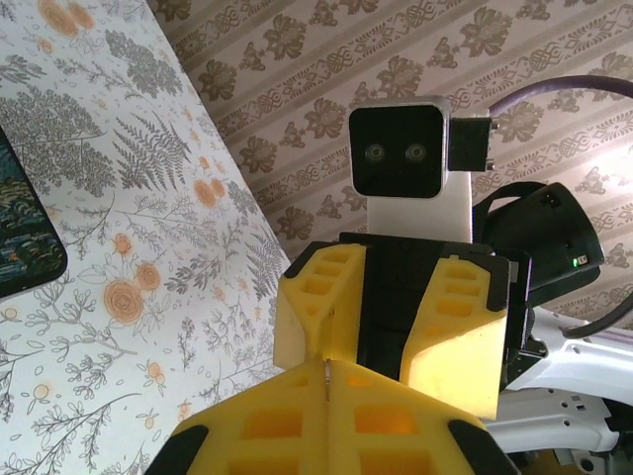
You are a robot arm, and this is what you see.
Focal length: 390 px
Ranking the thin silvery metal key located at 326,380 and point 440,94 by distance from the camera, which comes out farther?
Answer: Point 440,94.
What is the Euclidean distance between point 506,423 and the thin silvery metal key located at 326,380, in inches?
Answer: 16.1 inches.
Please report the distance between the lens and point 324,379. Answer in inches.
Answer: 3.1 inches.
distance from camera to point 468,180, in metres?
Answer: 0.170 metres.
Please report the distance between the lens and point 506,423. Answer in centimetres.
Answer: 39.9 centimetres.
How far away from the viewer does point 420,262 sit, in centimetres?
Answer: 17.3 centimetres.
